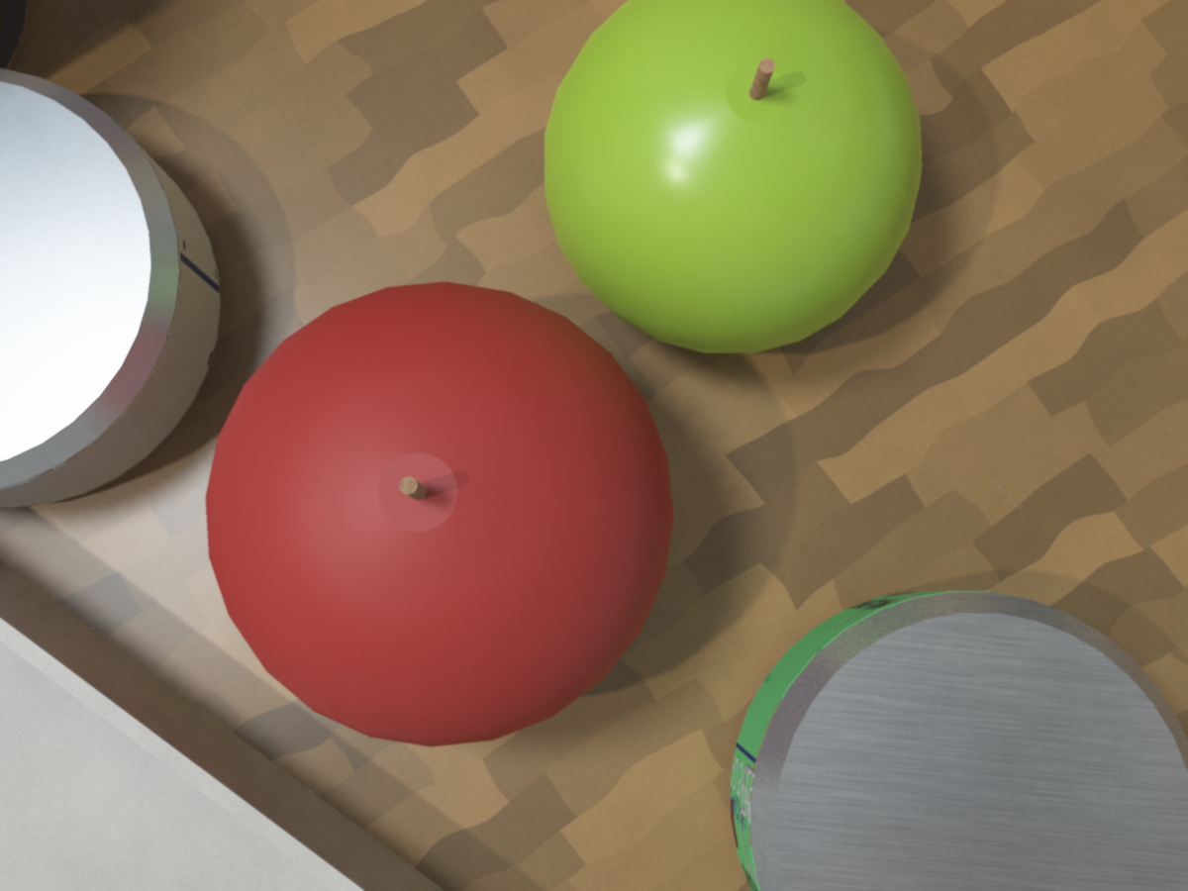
**Question:** Which lies at a shorter distance from the camera: point (805,661) or point (484,445)?
**Answer:** point (484,445)

**Question:** Which lies at a shorter distance from the camera: point (273,323) or point (844,161)?
**Answer:** point (844,161)

**Question:** Give me the range from the camera to point (518,554). I need it in mm.
**Answer:** 173 millimetres

**Question:** So how far away from us is point (781,56) in this picture, in mm?
**Answer:** 193 millimetres

**Question:** Please report the distance between the lens and point (420,536). I need it in mm.
**Answer:** 171 millimetres

**Question:** Tell me how far it is between point (781,56) and point (484,445). I need it in mm.
**Answer:** 83 millimetres

